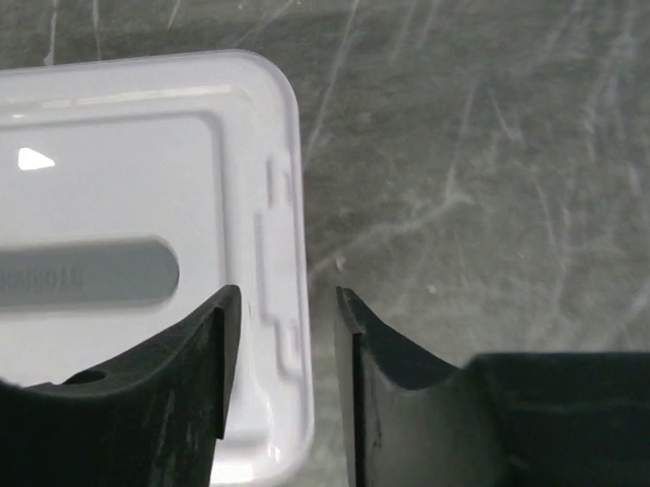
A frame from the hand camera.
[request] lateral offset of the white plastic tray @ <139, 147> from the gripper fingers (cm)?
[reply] 7.4 cm to the left.
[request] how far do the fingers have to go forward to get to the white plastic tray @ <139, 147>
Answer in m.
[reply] 0.089 m.
